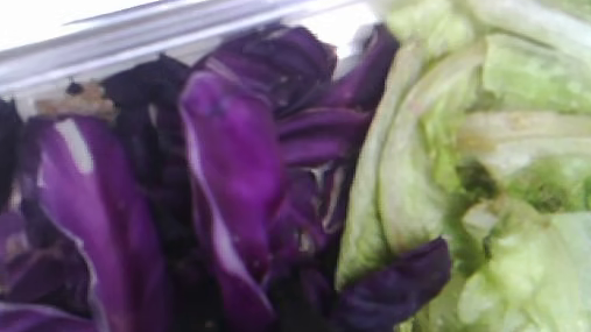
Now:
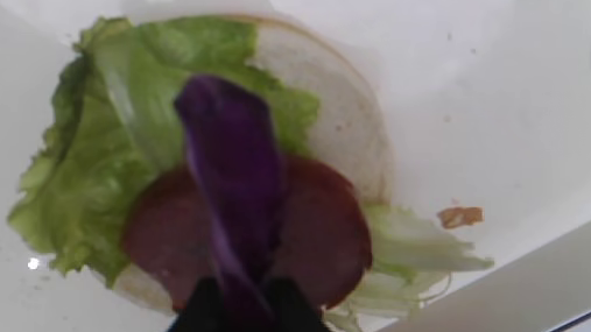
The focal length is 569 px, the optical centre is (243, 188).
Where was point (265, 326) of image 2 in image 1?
on the gripper
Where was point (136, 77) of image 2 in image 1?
out of view
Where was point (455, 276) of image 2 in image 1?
out of view
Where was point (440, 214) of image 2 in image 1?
out of view
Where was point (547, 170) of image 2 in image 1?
out of view
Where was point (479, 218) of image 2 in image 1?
out of view
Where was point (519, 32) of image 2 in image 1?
out of view
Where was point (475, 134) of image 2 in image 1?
out of view
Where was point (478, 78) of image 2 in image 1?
out of view
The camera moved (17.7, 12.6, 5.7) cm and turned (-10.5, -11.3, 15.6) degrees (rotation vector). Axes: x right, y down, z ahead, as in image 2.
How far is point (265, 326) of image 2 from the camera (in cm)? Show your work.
In image 1: it moves with the camera, so can't triangulate
Depth by eye ≈ 10.9 cm
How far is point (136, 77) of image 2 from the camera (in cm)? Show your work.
In image 1: out of view, so can't triangulate
Depth by eye ≈ 12.4 cm
